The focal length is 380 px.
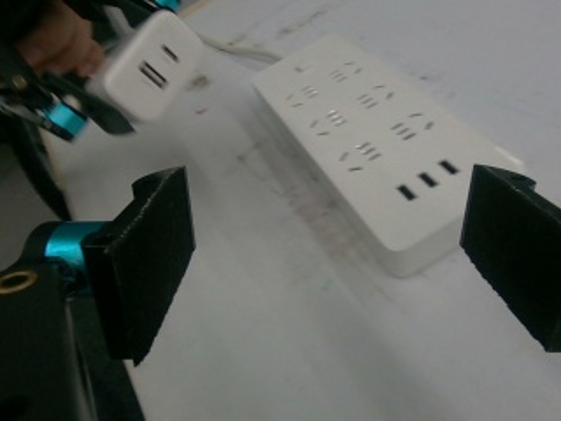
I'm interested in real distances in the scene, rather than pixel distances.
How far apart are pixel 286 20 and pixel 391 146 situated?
280 millimetres

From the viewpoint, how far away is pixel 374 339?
0.193 m

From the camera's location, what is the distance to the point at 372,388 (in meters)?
0.180

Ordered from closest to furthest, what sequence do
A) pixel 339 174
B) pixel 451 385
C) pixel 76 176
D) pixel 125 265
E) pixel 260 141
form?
pixel 125 265 → pixel 451 385 → pixel 339 174 → pixel 260 141 → pixel 76 176

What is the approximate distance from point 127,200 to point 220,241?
11.2 cm

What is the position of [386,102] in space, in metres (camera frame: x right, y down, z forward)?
(0.072, -0.073, 0.254)

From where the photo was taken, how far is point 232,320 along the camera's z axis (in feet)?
0.748

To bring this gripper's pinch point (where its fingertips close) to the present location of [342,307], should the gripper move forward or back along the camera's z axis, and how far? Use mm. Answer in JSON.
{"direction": "forward", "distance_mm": 98}

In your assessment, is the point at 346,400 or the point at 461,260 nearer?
the point at 346,400

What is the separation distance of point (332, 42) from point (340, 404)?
27.3cm

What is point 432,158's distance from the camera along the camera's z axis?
213mm

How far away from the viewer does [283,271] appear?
0.777ft

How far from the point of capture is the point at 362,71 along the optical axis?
0.284m

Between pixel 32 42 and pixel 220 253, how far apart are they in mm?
167

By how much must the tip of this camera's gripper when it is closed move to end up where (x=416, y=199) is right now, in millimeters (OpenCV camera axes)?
(59, -13, 89)

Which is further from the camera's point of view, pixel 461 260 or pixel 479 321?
pixel 461 260

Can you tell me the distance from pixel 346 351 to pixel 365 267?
49mm

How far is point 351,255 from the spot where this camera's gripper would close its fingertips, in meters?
0.121

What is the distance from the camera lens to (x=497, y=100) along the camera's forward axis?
0.262m

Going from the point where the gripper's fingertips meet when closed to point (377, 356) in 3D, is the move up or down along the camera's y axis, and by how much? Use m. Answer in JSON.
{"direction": "down", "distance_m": 0.067}

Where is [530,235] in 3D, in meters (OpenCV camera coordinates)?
(0.056, 0.006, 0.082)

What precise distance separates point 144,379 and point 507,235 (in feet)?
0.691

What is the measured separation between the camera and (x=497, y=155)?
199 millimetres

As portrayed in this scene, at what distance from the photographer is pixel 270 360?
206 mm

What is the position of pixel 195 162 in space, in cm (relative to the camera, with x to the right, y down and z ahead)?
(-7.3, -4.2, 33.1)

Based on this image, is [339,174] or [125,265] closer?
[125,265]

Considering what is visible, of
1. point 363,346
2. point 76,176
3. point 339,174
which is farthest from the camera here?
point 76,176
